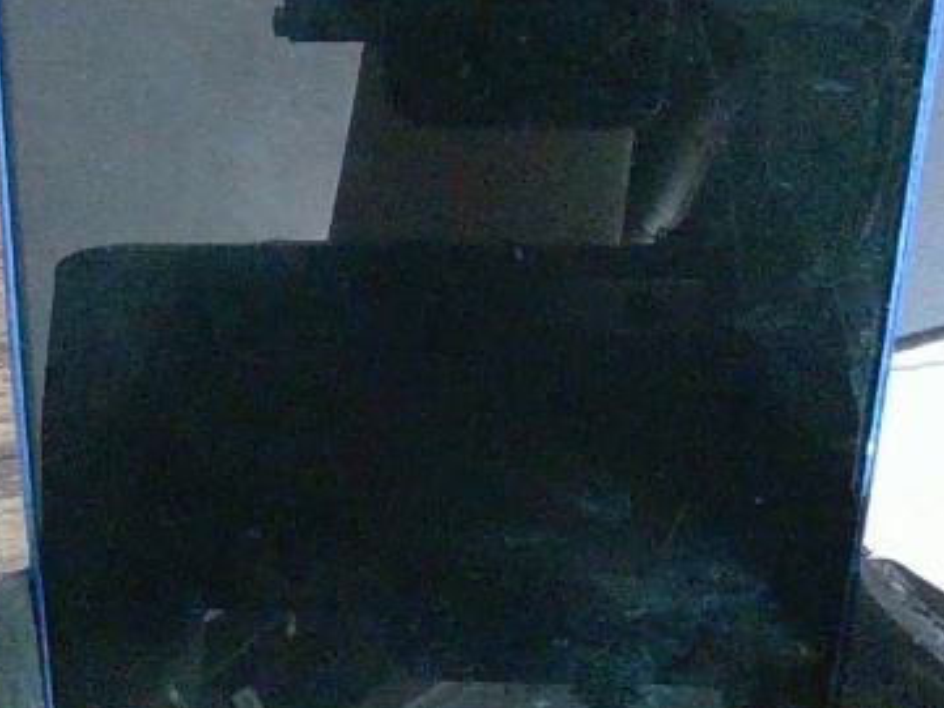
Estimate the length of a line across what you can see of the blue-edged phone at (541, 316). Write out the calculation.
Physical span ≈ 6.9 cm
Opposite edges: (14, 316), (890, 316)
Apparent span = 890 - 14 = 876 px
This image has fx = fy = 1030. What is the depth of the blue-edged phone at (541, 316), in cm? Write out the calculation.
Distance = focal length * physical span / apparent span = 1030 * 6.9 / 876 = 8.1 cm
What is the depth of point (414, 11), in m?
0.074
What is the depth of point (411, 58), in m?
0.075
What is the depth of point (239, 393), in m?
0.082
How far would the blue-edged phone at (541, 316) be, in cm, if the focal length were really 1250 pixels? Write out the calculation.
Distance = focal length * physical span / apparent span = 1250 * 6.9 / 876 = 9.8 cm
